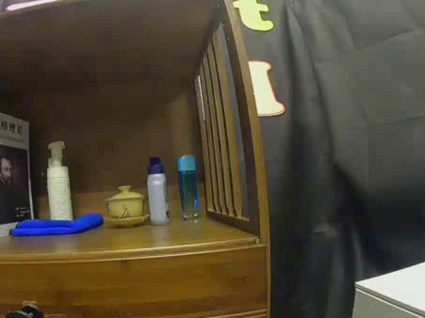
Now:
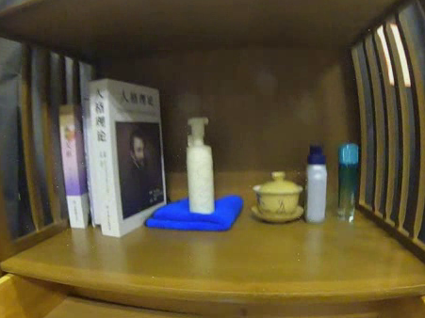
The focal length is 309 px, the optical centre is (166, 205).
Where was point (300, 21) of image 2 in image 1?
[143, 53]
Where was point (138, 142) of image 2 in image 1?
[6, 163]
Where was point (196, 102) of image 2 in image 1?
[62, 132]
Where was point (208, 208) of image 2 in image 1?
[66, 218]
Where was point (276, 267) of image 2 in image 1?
[108, 245]
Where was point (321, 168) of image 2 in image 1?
[160, 176]
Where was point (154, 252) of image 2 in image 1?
[9, 246]
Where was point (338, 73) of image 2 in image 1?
[184, 100]
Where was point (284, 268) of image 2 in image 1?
[114, 245]
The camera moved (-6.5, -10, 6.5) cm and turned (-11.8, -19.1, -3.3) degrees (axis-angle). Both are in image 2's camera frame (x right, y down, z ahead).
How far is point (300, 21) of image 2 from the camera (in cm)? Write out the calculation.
In image 1: (143, 53)
Lens distortion: too large to triangulate
Estimated depth ≈ 35.0 cm
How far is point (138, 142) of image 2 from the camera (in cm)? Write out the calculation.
In image 1: (6, 163)
Lens distortion: too large to triangulate
Estimated depth ≈ 50.0 cm
